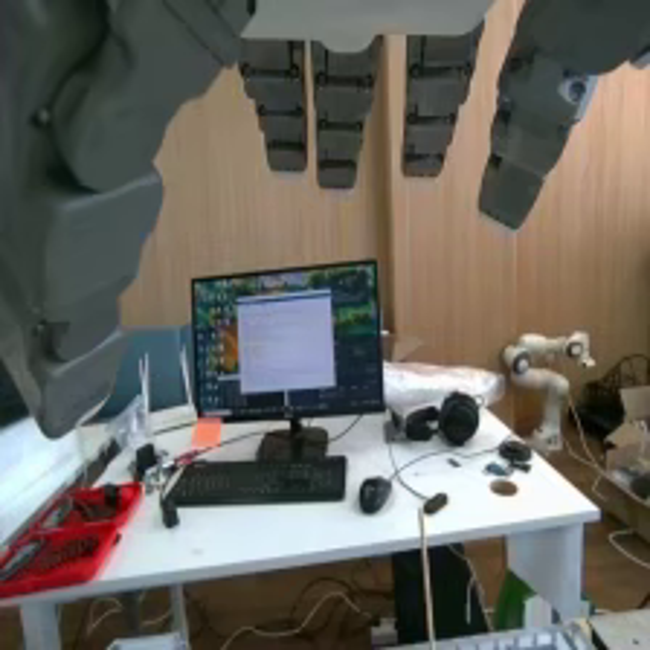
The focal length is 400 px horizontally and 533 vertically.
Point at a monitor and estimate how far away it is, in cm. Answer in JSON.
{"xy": [294, 346], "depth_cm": 113.3}
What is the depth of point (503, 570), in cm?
176.6
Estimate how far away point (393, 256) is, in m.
2.634
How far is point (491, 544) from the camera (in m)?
1.915
